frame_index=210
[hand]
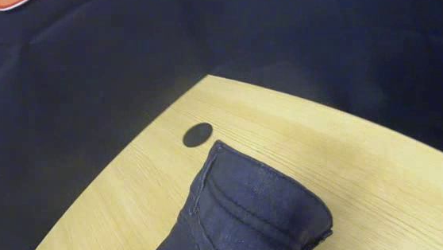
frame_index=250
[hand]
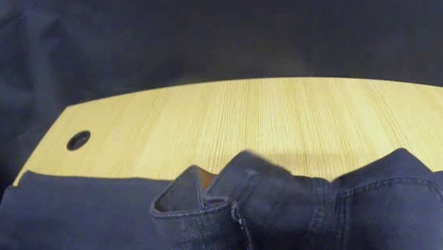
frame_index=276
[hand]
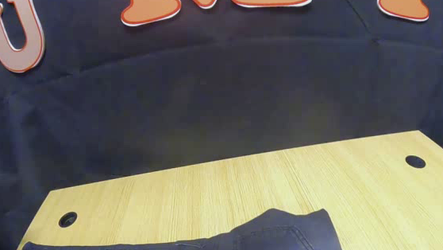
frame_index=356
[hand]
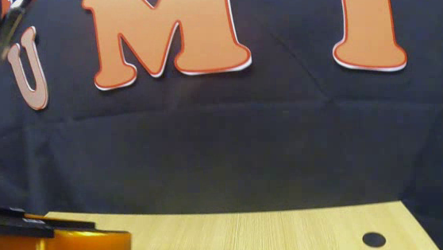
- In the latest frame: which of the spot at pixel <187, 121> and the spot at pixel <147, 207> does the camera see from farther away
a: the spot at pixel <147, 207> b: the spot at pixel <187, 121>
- a: the spot at pixel <147, 207>
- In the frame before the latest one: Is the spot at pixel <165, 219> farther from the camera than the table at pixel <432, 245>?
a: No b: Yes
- b: Yes
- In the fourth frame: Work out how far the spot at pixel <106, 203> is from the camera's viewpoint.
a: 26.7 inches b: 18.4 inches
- a: 26.7 inches
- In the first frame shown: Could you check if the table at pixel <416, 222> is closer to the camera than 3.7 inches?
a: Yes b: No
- b: No
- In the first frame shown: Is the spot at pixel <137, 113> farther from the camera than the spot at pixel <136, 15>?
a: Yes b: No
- a: Yes
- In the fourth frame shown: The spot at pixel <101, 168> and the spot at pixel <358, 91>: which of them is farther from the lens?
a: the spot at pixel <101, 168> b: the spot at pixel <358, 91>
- a: the spot at pixel <101, 168>
